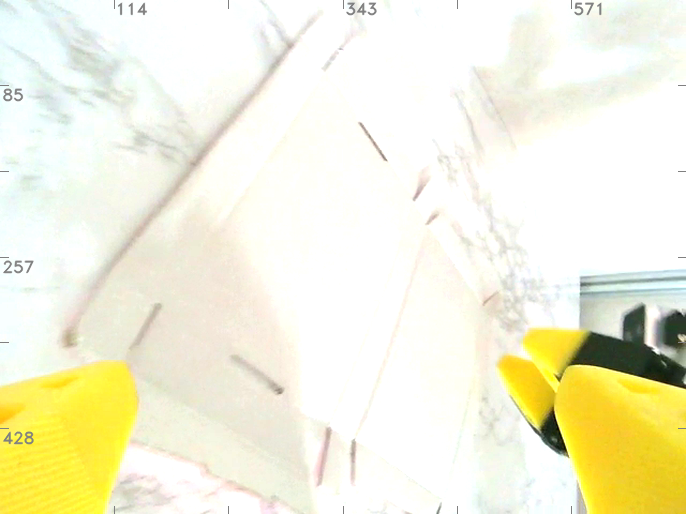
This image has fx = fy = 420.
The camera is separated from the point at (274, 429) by 0.226 m.
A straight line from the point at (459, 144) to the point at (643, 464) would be 0.414 m long.
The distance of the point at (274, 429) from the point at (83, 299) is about 0.119 m.
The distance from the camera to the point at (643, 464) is 0.069 m.
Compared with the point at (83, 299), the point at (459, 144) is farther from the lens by 0.282 m.
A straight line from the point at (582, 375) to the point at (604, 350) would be 0.200 m long.
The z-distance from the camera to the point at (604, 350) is 0.251 m.
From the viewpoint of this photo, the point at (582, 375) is 0.086 m away.
